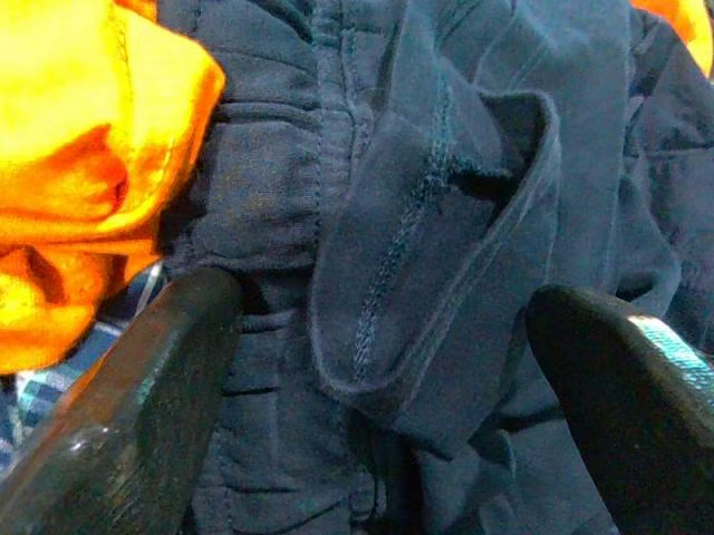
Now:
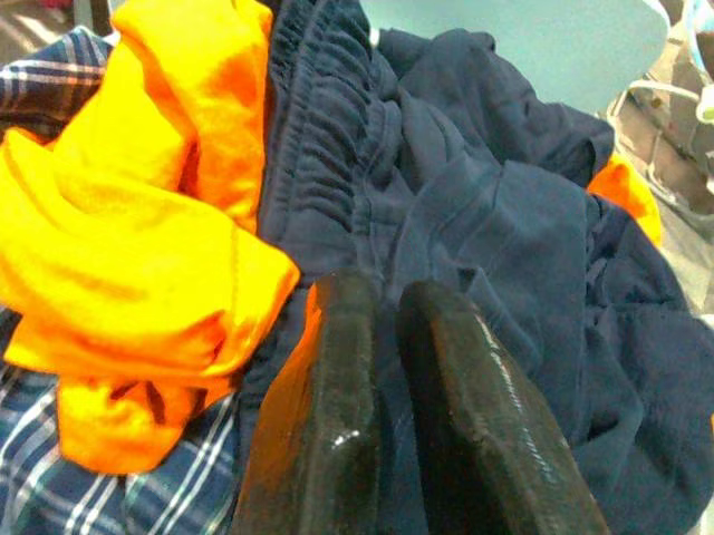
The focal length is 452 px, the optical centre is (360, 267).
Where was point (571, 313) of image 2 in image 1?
[606, 156]
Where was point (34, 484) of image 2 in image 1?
out of view
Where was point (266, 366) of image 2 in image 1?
[200, 219]
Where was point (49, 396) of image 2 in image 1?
out of view
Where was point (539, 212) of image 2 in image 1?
[572, 22]
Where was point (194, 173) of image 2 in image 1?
out of view
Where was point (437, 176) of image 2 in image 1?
out of view
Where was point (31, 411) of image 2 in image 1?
out of view
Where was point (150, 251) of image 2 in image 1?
out of view
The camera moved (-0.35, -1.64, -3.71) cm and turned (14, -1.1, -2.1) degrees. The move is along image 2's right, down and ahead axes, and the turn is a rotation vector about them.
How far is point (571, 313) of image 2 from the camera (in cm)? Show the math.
Match in image 1: (606, 156)
Lens distortion: small
Corrected for the turn = (606, 156) rotated by (-14, 1.1, 2.1) degrees = (612, 277)
Parallax in x = 612 - 571 = 41 px
Pixels from centre = 612 - 360 = 252 px
Depth = (focal length * move right - pixels from centre * move ahead) / parallax = (452 * (-0.35) - 252 * (-3.71)) / 41 = (-158.2 - (-934.92)) / 41 = 776.72 / 41 = 18.9 cm
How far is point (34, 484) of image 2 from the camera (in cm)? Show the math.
Match in image 1: out of view, so can't triangulate
Depth ~ 10.7 cm
